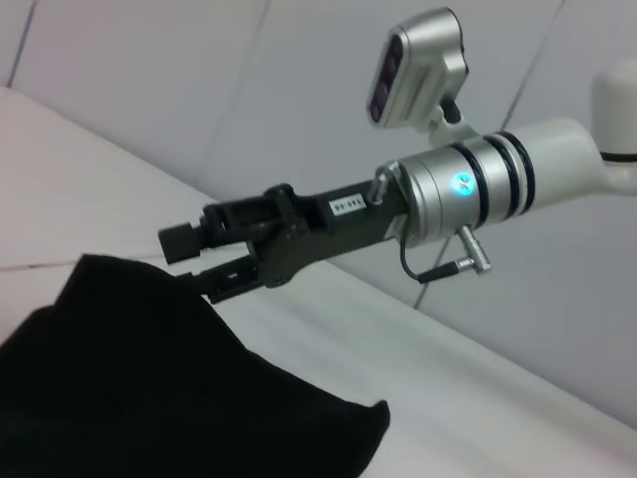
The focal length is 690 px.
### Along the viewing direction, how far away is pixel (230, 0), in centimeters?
96 cm

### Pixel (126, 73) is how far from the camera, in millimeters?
1034 mm

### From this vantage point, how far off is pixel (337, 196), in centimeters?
44 cm

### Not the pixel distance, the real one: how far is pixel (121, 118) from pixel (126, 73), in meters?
0.07 m

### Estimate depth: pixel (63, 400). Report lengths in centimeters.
37 cm

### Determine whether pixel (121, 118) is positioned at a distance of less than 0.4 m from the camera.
no

